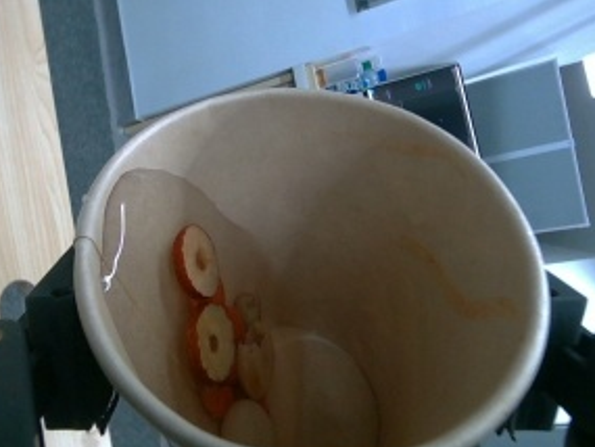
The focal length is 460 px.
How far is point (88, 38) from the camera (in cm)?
158.5
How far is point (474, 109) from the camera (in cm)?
185.4
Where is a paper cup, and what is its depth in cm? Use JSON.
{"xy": [355, 214], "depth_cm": 11.3}
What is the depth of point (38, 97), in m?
0.476
